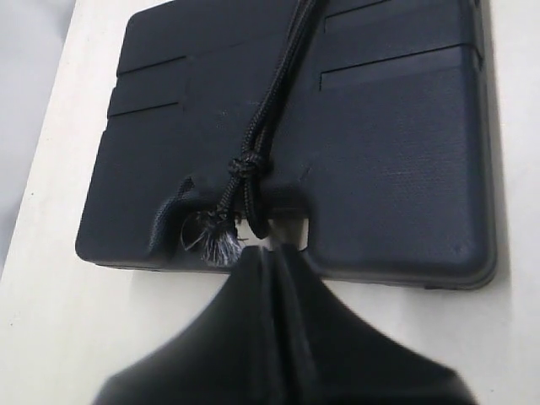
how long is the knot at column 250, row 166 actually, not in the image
2.1 centimeters

